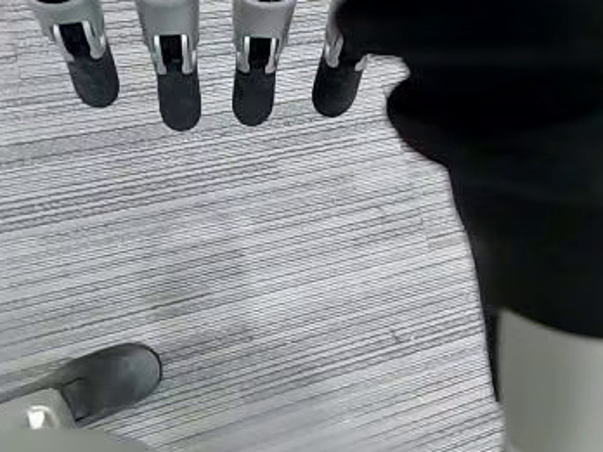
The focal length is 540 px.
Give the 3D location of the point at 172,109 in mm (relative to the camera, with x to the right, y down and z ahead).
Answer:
(-48, -43, 195)

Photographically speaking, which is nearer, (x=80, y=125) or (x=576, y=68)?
(x=576, y=68)

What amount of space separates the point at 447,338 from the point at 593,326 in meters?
0.651

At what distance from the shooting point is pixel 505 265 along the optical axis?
77 mm

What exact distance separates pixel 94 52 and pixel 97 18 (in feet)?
0.059

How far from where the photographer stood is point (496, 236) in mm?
75

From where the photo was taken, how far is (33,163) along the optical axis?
535 millimetres

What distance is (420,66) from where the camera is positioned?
68 mm

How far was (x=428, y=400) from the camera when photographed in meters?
0.684

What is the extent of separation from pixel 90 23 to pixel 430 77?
10.4 cm

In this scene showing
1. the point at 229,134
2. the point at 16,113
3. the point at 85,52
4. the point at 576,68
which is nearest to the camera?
the point at 576,68

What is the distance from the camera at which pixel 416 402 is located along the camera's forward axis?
0.677 metres

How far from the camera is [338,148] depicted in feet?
2.165

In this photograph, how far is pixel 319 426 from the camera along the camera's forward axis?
0.632 meters

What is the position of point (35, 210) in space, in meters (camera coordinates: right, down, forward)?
(-0.278, -0.015, 0.534)

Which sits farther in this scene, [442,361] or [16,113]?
[442,361]

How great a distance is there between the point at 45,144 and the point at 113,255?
0.458 ft

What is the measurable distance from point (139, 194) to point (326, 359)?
0.921 ft

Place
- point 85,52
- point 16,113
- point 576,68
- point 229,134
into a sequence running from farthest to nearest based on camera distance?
point 229,134, point 16,113, point 85,52, point 576,68

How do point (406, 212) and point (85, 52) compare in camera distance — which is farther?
point (406, 212)

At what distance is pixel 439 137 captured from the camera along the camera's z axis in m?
0.072

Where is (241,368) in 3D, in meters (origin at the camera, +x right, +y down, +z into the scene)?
(-0.067, 0.154, 0.603)

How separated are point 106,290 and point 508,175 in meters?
0.545
